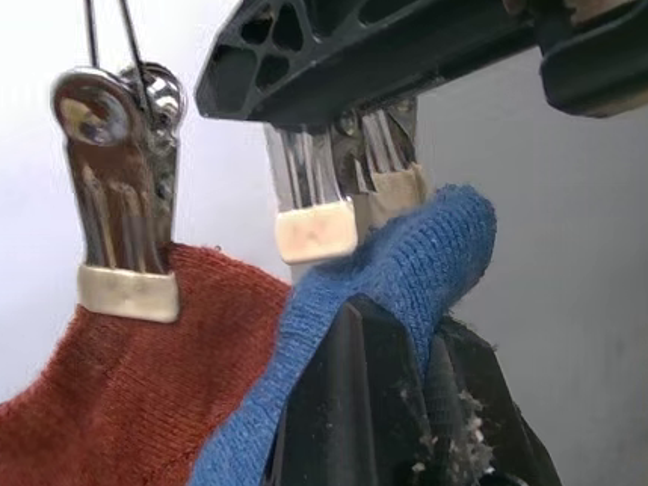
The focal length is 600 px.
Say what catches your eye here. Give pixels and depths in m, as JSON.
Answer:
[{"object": "blue sock", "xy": [253, 433], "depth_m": 0.098}, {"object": "clipped rust-red sock", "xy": [98, 426], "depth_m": 0.130}]

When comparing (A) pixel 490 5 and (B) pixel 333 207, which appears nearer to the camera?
(A) pixel 490 5

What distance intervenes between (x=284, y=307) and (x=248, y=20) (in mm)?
53

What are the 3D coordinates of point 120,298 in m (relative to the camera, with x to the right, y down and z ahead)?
(-0.043, 0.012, 0.125)

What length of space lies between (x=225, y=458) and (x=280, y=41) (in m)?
0.07

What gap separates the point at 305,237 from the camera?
0.386ft

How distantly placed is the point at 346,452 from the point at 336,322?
0.02 metres

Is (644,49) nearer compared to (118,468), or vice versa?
(644,49)

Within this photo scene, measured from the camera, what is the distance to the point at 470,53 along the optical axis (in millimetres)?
89

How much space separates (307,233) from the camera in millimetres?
118

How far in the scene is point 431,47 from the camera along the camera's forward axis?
8.9 cm

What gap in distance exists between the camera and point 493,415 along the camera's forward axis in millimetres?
69

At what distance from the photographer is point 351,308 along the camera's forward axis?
8.2 centimetres

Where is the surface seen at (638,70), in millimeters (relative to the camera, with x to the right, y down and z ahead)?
(39, -22, 74)

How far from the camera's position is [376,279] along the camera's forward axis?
0.10 m

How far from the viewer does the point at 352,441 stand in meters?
0.06

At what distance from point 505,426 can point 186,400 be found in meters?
0.08

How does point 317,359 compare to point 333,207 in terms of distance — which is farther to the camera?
point 333,207
